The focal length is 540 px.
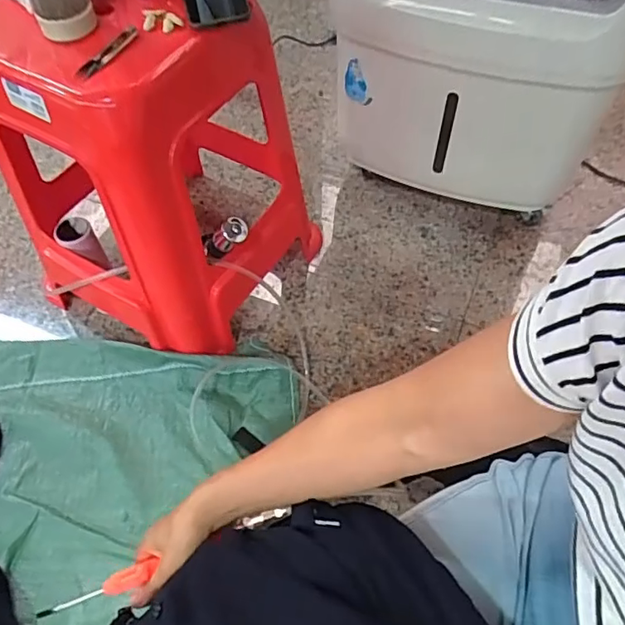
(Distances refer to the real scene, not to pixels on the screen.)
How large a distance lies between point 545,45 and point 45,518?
1003 millimetres

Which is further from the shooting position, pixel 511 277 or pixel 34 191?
pixel 511 277

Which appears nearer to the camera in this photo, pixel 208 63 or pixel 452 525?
pixel 452 525

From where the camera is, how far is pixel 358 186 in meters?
1.188

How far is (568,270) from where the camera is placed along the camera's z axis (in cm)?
27.6

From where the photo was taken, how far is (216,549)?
1.425ft

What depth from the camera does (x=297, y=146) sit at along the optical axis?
1.249m

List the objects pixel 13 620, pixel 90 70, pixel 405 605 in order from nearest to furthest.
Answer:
pixel 405 605
pixel 90 70
pixel 13 620

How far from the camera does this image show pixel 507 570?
42.6 centimetres

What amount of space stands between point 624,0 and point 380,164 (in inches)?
18.42

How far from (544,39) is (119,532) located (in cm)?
93.5

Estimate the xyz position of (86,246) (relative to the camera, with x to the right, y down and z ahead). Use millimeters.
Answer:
(-368, -107, 870)

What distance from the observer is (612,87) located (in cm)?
84.4

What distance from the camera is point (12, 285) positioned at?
1038 mm

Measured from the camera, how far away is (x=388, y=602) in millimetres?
364

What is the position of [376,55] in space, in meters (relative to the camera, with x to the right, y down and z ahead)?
(0.104, -0.419, 0.893)

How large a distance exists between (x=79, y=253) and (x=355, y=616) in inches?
27.87

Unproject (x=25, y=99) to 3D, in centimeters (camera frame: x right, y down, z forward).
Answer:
(-33.4, -24.8, 62.0)

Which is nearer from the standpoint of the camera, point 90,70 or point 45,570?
point 90,70

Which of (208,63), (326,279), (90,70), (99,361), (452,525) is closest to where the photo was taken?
(452,525)

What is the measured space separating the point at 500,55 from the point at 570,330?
680mm

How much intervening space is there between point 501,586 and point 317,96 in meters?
1.220

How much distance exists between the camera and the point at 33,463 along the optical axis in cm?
84.7
